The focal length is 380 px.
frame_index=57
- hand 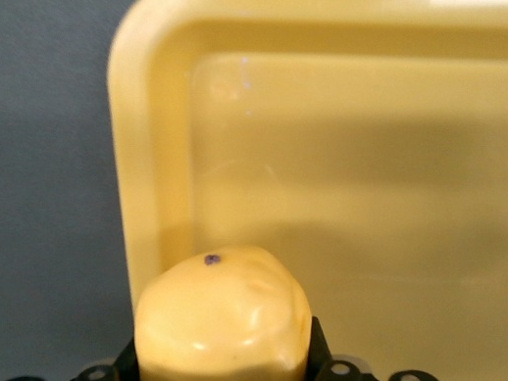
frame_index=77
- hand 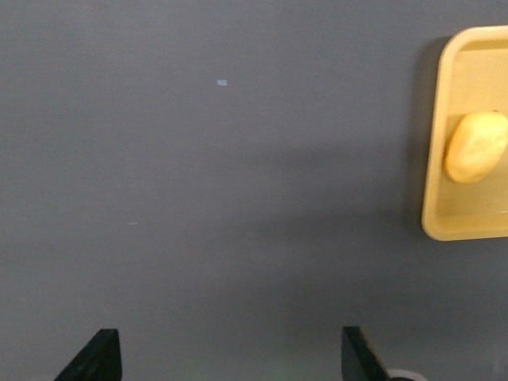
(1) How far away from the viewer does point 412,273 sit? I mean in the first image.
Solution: 20 centimetres
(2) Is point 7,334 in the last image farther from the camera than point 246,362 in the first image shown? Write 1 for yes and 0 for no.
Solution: 1
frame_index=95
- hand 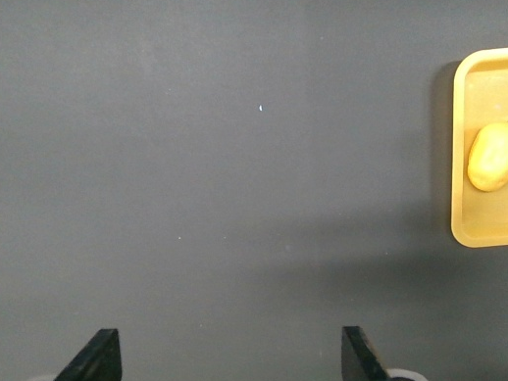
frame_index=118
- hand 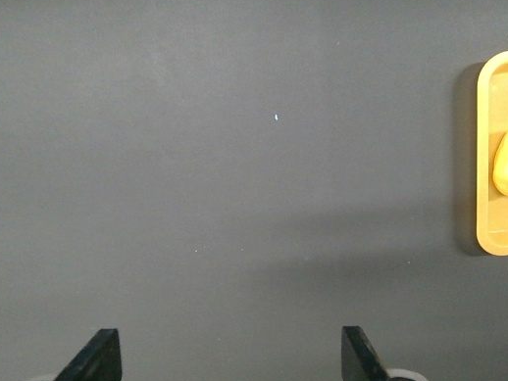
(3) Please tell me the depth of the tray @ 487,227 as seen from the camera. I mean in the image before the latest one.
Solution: 55 centimetres
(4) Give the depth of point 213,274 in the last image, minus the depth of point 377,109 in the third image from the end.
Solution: 8 centimetres
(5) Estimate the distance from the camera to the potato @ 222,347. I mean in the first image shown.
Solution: 11 centimetres
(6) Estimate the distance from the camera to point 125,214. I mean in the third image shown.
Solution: 56 centimetres
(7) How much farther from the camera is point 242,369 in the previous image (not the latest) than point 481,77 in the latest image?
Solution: 13 centimetres
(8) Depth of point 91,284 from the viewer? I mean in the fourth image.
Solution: 57 centimetres
